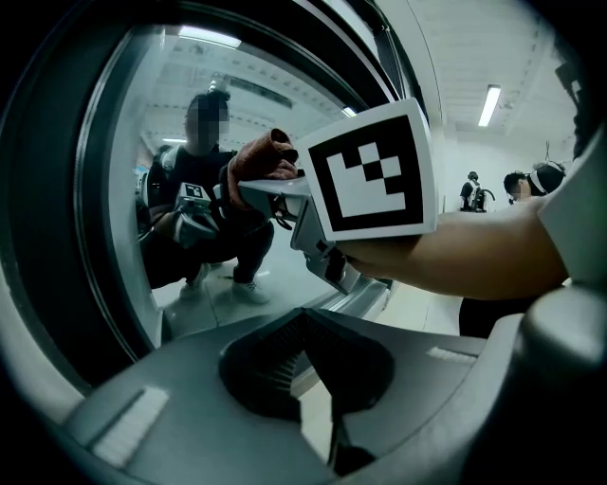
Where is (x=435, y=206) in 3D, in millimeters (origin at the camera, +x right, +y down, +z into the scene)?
(78, -20, 67)

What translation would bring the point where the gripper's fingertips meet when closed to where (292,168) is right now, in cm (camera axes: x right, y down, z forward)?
(-2.1, -13.5, 3.9)

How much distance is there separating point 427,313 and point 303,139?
1.084 metres

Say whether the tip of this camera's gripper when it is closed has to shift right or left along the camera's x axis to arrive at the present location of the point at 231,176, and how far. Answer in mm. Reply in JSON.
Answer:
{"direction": "left", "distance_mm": 98}

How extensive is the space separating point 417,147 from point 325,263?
0.424ft

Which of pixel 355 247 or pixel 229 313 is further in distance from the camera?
pixel 229 313

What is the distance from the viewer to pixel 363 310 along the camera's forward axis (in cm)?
54.8

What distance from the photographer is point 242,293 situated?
2.614ft

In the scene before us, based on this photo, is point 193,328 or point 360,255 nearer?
point 360,255

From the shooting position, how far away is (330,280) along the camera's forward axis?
0.158 m

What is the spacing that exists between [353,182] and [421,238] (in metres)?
0.080

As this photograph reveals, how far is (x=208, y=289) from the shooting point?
795 millimetres

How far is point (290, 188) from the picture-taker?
0.122 m

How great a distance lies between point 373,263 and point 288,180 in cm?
11.3

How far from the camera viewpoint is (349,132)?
0.071m

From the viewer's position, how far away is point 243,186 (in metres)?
0.150

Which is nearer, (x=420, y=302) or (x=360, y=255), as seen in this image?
(x=360, y=255)

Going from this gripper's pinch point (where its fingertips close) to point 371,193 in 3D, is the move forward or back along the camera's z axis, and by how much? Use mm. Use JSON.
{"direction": "back", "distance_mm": 28}

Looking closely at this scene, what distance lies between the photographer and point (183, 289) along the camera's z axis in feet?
2.311

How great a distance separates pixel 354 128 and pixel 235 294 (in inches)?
37.00

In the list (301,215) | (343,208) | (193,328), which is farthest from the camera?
(193,328)

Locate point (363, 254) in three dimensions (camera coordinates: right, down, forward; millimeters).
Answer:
(52, 12, 120)

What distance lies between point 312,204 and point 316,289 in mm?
898

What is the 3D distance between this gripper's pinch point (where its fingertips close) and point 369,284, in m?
0.705

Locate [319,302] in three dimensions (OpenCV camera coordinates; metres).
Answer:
(0.065, 0.277, 0.610)

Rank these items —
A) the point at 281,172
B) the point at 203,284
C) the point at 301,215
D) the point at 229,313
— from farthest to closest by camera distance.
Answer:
the point at 203,284 > the point at 229,313 > the point at 281,172 > the point at 301,215

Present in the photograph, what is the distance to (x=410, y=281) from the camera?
4.54 inches
